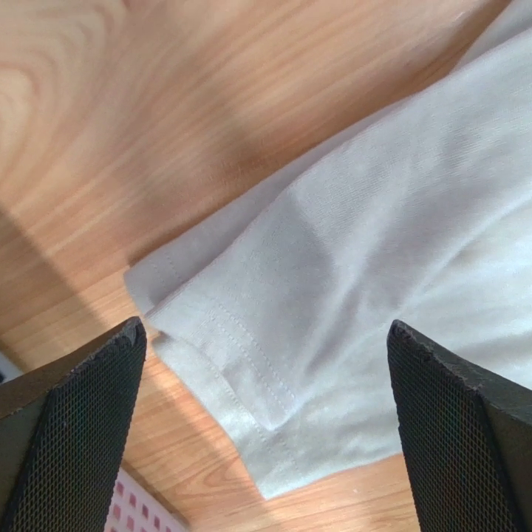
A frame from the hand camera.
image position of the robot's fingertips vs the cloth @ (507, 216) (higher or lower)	lower
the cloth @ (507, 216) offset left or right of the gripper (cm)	right 10
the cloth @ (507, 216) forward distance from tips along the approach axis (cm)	6
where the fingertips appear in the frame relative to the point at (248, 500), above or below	above
